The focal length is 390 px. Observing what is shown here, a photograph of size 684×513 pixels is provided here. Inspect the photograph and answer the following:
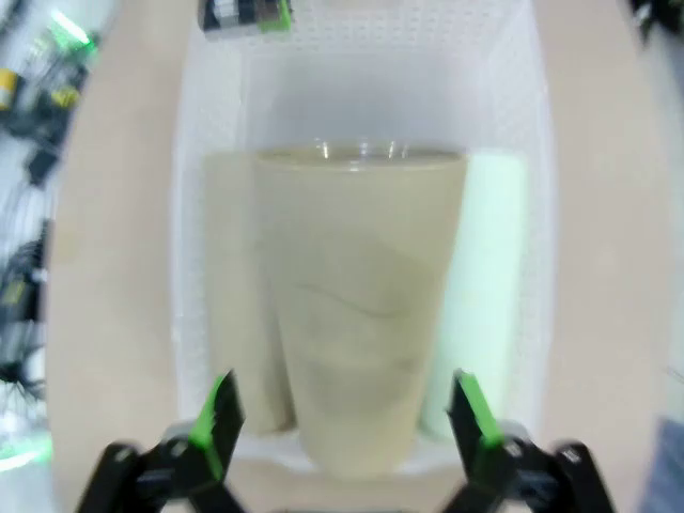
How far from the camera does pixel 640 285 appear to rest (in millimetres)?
264

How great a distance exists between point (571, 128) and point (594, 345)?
0.18m

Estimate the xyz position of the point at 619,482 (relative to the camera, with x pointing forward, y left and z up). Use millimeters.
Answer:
(253, -256, -197)

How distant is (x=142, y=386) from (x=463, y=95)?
360 millimetres

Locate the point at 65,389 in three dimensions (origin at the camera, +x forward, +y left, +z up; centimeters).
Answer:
(29.4, 26.7, -11.5)

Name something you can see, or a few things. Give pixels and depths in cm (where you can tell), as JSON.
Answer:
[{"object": "top tan cup", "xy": [358, 310]}, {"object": "pale mint cup", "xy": [486, 290], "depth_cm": 19.2}]

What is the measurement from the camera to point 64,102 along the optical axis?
0.45 metres

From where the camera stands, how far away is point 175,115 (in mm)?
302

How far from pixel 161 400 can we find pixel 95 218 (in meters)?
0.17

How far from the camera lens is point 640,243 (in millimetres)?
266

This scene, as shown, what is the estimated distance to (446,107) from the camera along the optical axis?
28.5cm

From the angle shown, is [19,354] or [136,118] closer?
[136,118]

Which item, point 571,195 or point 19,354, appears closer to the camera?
point 571,195

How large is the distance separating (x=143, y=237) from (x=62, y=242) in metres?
0.10

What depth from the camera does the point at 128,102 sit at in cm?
30.8

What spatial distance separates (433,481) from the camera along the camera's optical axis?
0.27 meters

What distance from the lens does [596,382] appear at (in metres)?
0.26

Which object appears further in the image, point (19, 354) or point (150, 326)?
point (19, 354)
